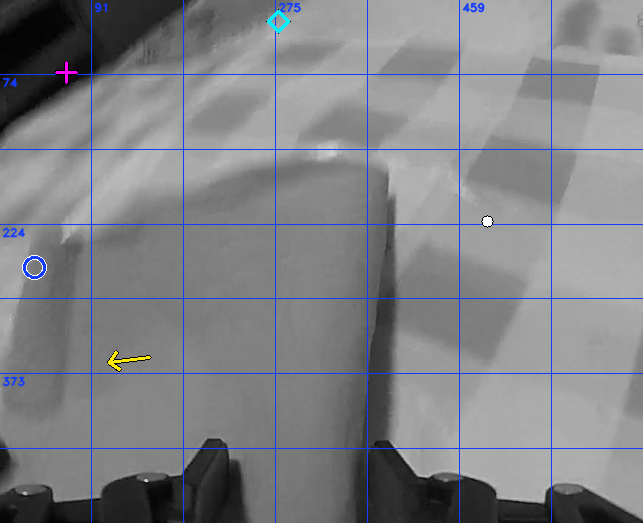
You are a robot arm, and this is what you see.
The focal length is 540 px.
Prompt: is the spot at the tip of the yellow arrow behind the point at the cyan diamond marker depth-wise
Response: no

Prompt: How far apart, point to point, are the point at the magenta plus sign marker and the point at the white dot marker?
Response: 117.4 centimetres

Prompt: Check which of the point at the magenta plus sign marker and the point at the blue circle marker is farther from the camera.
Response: the point at the magenta plus sign marker

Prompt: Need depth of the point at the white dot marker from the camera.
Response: 27.3 centimetres

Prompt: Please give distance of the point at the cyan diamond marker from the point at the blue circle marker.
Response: 47.1 centimetres

